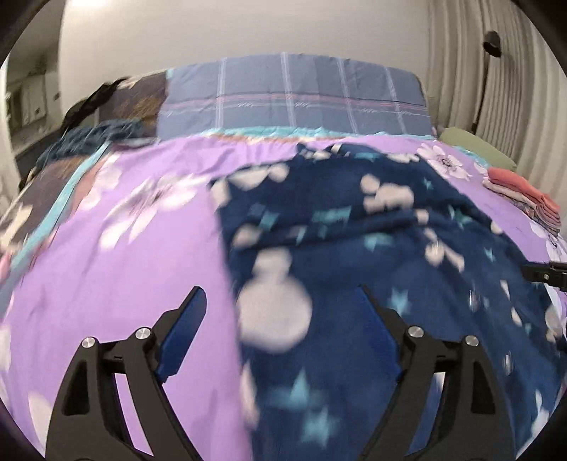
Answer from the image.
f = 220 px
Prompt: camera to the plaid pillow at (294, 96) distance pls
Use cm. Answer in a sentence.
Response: The distance between the lens and the plaid pillow at (294, 96) is 84.6 centimetres.

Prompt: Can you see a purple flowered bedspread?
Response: Yes

